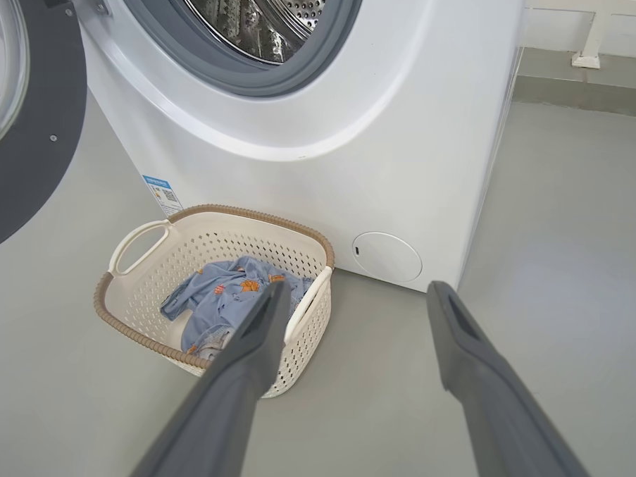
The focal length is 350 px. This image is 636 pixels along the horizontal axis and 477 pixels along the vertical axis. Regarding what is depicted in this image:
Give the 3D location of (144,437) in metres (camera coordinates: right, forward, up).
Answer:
(-0.211, 0.442, -0.243)

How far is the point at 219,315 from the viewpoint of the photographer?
45.2cm

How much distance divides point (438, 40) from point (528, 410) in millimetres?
283

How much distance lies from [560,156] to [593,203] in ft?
0.525

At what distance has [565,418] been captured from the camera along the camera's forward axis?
37.0cm

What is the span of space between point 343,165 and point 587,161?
0.620m

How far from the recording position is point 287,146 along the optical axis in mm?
443

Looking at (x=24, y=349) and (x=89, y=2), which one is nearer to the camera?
(x=89, y=2)

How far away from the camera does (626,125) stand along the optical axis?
0.769 m

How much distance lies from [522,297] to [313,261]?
310 mm

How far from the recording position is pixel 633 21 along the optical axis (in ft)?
2.671

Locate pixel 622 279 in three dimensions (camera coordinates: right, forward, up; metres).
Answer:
(0.456, 0.482, -0.062)

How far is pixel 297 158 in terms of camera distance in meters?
0.429

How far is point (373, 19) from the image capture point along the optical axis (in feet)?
0.963

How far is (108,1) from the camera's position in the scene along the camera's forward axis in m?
0.413

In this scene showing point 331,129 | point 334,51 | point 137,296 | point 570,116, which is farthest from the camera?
point 570,116

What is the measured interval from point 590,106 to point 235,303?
97.5 centimetres

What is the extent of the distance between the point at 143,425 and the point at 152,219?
42.2 cm

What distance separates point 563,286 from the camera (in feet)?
1.606

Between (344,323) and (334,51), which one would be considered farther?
(344,323)

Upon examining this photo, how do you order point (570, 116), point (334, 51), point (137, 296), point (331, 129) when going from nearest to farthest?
1. point (334, 51)
2. point (331, 129)
3. point (137, 296)
4. point (570, 116)

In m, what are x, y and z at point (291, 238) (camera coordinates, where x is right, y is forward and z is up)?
(-0.037, 0.495, 0.000)

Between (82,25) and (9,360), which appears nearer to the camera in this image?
(82,25)
